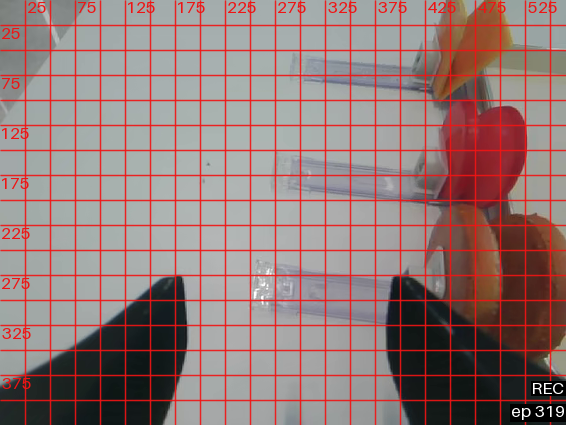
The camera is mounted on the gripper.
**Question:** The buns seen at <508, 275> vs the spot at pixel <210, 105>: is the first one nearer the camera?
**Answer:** Yep

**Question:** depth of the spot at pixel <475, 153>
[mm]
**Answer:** About 324 millimeters

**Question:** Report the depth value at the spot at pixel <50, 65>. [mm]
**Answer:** About 486 millimeters

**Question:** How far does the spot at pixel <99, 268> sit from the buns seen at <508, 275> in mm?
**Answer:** About 293 millimeters

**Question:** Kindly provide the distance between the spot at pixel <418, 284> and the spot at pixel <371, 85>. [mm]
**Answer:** About 393 millimeters

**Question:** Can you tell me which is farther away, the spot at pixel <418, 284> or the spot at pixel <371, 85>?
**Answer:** The spot at pixel <371, 85>

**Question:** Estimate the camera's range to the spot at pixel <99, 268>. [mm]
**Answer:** About 341 millimeters

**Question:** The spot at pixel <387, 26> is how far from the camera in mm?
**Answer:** About 537 millimeters

